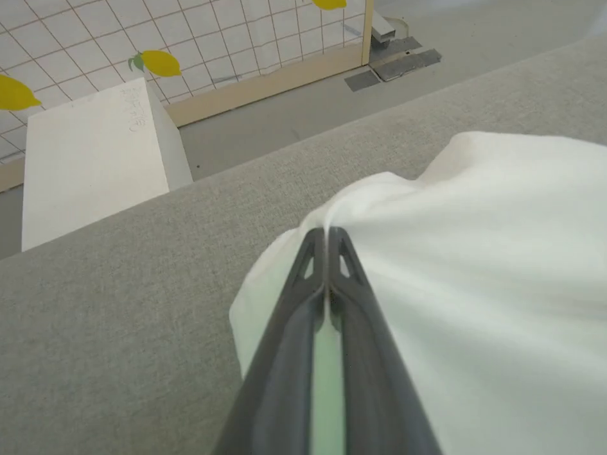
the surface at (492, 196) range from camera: 6.5 inches
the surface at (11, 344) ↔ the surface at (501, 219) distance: 10.7 inches
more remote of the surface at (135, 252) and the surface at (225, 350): the surface at (135, 252)
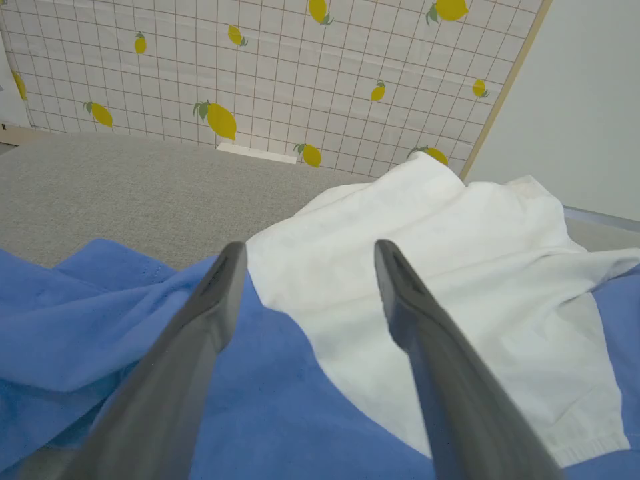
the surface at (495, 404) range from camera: 2.6 inches
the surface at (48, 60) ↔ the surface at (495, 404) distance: 45.0 inches
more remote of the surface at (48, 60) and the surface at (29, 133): the surface at (29, 133)
